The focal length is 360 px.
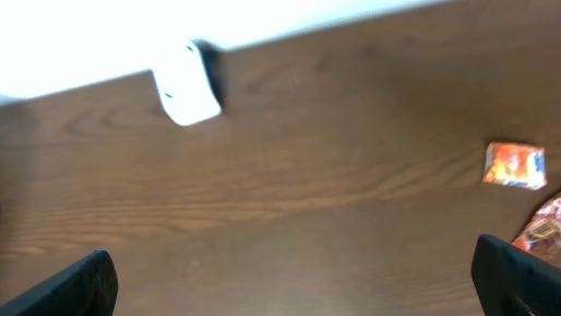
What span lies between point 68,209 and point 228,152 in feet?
1.080

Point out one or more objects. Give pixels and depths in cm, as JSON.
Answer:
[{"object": "small orange packet", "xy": [515, 164], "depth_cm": 48.7}]

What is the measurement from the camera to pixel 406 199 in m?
0.535

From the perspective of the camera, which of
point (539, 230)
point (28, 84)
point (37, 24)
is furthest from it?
point (28, 84)

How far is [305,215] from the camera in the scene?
0.563 metres

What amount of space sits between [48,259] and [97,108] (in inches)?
12.00

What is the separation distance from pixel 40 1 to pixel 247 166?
41.4 cm

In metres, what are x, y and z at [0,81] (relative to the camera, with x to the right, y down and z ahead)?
(-0.569, -0.156, 0.714)

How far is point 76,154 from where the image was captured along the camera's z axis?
2.346 feet

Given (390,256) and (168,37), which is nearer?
(390,256)

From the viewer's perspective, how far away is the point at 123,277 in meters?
0.600

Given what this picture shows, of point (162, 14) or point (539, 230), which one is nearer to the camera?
point (539, 230)

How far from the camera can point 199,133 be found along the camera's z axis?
663mm

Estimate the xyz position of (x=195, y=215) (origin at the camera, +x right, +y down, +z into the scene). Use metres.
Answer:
(-0.143, 0.098, 0.607)

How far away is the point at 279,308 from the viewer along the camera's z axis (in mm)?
524

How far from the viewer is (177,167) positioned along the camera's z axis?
0.648m

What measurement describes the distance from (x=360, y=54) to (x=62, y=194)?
24.68 inches

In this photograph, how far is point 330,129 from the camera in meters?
0.604
